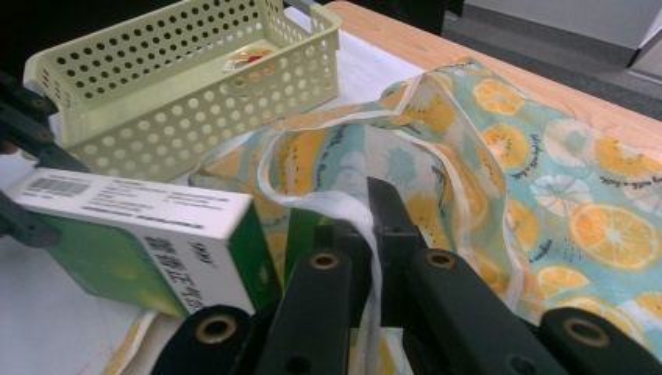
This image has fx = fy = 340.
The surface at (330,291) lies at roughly sixty-three millimetres from the camera.
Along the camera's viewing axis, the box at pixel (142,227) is one hundred fifty-two millimetres out.
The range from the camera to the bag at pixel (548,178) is two hundred fifty-five millimetres.
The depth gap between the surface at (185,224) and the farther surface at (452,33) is one thousand five hundred ten millimetres.
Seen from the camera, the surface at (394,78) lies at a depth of three hundred ninety-three millimetres.
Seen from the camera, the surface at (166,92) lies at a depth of four hundred thirty-six millimetres.
